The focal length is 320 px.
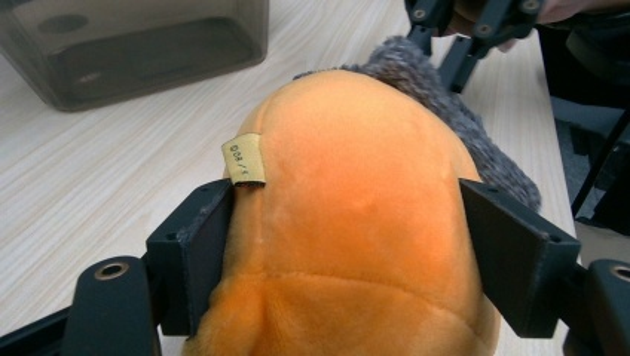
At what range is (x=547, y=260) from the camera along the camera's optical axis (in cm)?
6.6

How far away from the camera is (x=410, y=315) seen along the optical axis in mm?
71

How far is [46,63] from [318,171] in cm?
25.7

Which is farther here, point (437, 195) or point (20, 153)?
point (20, 153)

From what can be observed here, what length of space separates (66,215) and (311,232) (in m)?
0.20

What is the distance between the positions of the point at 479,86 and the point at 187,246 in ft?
1.06

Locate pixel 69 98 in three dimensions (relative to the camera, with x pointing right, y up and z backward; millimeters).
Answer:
(-193, 62, -252)

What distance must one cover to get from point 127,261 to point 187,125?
21.2 centimetres

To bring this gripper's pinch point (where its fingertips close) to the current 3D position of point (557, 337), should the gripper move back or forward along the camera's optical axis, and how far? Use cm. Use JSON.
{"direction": "forward", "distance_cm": 5.1}

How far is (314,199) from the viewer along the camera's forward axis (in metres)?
0.08

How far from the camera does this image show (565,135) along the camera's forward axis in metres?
1.29

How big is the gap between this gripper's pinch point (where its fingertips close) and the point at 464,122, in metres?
0.09

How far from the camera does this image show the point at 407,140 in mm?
86

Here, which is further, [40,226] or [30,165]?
[30,165]

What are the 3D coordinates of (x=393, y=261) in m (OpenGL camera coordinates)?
(0.018, -0.019, -0.074)

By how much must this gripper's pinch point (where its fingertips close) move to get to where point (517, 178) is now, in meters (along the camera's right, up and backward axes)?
(0.103, 0.006, -0.066)

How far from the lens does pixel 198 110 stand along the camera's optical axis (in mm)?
270

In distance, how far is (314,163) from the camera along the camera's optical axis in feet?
0.27

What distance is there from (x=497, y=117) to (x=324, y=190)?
0.26 metres

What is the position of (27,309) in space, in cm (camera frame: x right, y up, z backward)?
(-14.5, -6.7, -16.3)

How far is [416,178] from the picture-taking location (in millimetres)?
83

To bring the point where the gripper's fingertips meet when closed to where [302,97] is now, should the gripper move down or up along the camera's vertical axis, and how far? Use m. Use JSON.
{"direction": "up", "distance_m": 0.030}

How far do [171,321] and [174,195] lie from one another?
157 mm

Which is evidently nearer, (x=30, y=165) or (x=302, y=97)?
(x=302, y=97)

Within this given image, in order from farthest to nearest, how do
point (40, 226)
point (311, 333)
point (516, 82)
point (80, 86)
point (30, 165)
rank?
point (516, 82)
point (80, 86)
point (30, 165)
point (40, 226)
point (311, 333)

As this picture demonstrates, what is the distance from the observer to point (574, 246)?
0.07 metres

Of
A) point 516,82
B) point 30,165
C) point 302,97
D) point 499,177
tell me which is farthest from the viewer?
point 516,82
